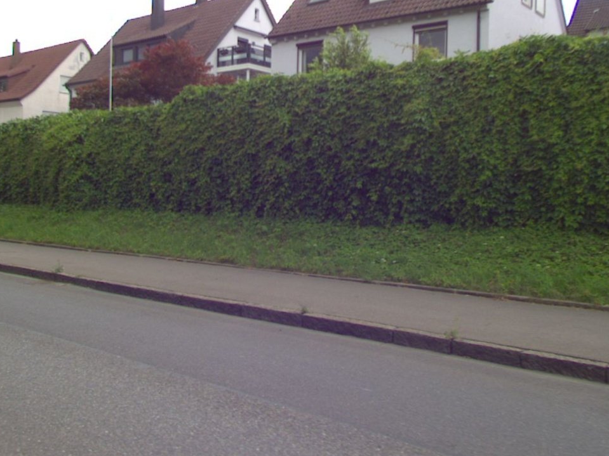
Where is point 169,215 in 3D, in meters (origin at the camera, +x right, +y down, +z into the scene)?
(-3.40, -0.30, 15.69)

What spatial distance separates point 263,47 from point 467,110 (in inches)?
1032

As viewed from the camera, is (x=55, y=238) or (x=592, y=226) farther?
(x=55, y=238)

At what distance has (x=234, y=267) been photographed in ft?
37.8

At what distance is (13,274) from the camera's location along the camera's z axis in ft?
38.3

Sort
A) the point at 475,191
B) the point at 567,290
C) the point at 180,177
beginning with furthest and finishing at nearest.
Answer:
the point at 180,177
the point at 475,191
the point at 567,290

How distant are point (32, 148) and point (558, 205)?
16416 mm

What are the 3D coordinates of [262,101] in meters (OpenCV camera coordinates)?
(-0.94, -2.74, 13.88)

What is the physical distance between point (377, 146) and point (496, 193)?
2.33 metres

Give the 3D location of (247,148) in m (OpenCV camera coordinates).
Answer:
(-1.29, -1.74, 14.07)

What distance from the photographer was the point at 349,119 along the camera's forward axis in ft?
41.0

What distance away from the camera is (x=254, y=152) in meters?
14.0

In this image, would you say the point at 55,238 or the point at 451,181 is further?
the point at 55,238

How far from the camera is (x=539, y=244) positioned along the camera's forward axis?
999 centimetres

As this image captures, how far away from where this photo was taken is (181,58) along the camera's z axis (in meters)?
23.3

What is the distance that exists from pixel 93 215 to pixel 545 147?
11.6m

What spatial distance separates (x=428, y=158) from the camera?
37.8 feet

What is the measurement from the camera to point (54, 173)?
18741mm

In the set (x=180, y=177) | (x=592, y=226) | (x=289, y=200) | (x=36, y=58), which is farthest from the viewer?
(x=36, y=58)

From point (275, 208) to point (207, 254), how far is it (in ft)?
6.56

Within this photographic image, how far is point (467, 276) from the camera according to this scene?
9.41 m

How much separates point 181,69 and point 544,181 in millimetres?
16789

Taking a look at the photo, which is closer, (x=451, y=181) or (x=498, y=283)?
(x=498, y=283)
